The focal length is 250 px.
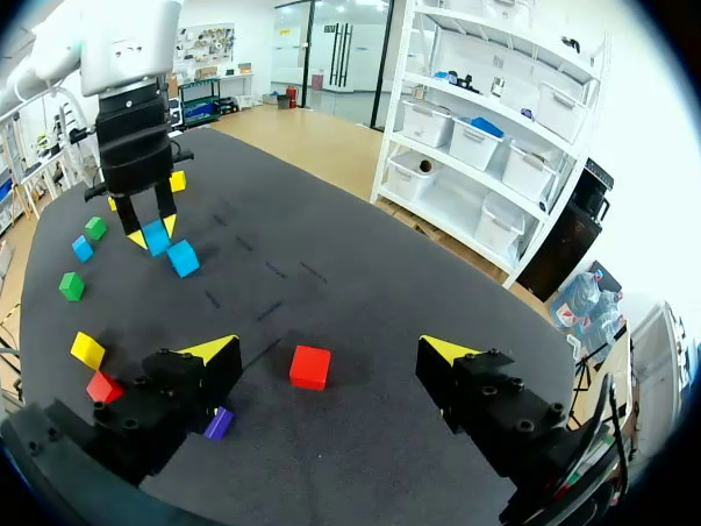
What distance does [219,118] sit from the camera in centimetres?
270.3

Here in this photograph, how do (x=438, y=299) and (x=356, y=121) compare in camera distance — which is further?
(x=356, y=121)

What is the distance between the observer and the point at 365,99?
108.85 inches

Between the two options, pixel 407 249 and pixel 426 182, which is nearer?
pixel 407 249

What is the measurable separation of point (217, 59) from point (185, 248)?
374.8cm

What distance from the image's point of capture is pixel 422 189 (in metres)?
1.494

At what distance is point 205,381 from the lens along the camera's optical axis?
0.222ft

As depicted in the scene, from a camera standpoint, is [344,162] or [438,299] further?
[344,162]

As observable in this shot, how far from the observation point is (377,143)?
2571 mm

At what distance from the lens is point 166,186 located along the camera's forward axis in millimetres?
211

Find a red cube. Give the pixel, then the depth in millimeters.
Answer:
[309, 368], 189 millimeters

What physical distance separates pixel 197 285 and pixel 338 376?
0.195 meters

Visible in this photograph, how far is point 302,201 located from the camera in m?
0.397

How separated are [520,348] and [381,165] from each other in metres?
1.472

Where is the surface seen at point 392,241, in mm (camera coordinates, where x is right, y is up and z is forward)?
(62, 31, 358)

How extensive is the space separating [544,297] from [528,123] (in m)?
1.105

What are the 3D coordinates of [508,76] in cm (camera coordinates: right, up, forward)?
(102.2, 115.0, 95.8)

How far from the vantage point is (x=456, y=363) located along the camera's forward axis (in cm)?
7.8
